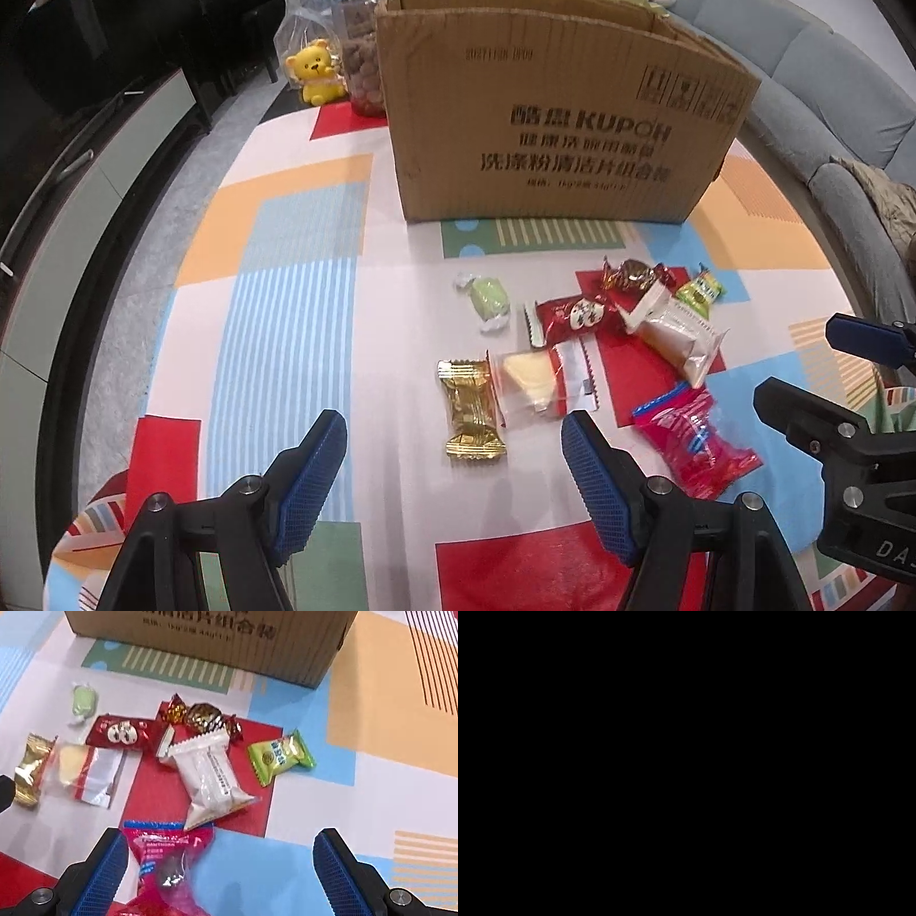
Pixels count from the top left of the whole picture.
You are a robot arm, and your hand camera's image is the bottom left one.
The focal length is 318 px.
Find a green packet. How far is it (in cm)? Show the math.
Position in the image: (281, 757)
Edge pixels: (252, 767), (306, 746)
Span in the image = sqrt((306 - 252)^2 + (767 - 746)^2) = 58 px
Actual span ≈ 4.1 cm
Distance = focal length * actual span / span in the image = 318 * 4.1 / 58 = 22.5 cm
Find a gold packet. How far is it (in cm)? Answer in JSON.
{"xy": [34, 770], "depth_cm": 20.4}
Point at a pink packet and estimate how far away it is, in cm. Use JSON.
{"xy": [168, 875], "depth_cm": 16.3}
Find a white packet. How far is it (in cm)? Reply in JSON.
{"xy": [214, 785], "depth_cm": 18.6}
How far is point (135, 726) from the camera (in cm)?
20.9
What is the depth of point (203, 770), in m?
0.192
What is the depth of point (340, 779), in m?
0.224
